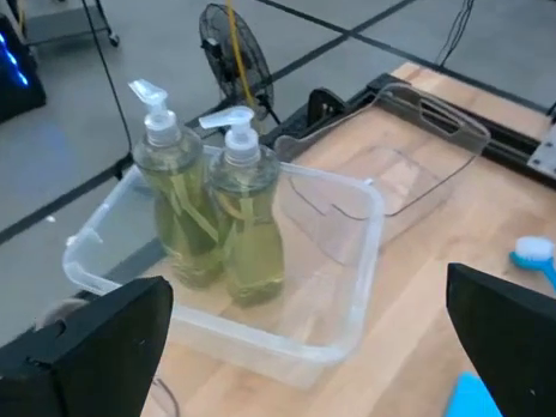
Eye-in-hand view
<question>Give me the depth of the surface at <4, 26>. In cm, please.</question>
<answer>188.9cm, roughly.</answer>
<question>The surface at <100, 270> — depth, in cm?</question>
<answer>It's 34.9cm away.</answer>
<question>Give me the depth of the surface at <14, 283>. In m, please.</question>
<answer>Somewhere near 1.425m.</answer>
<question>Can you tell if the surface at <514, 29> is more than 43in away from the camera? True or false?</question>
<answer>True</answer>
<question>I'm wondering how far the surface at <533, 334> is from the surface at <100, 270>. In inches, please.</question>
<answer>approx 13.7in</answer>
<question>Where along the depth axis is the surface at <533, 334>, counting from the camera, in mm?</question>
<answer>That's 75mm.</answer>
